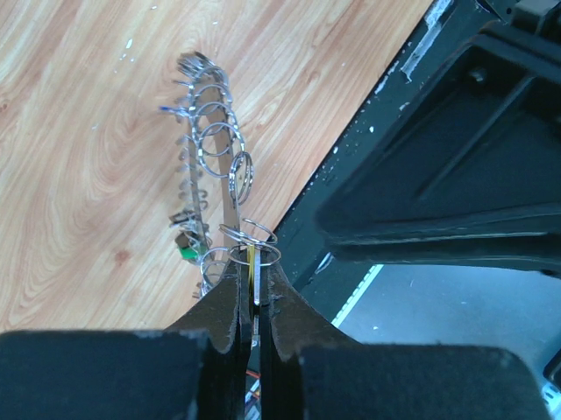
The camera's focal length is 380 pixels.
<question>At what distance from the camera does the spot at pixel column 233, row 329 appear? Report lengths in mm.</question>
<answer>74</answer>
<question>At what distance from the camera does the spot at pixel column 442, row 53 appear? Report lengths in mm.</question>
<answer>402</answer>
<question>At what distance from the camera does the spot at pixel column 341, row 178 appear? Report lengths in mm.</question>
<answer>406</answer>
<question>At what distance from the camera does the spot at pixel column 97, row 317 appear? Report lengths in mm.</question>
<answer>372</answer>
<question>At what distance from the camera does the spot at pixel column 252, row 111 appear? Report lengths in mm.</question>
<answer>367</answer>
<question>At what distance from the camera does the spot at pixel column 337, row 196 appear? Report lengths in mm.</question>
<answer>137</answer>
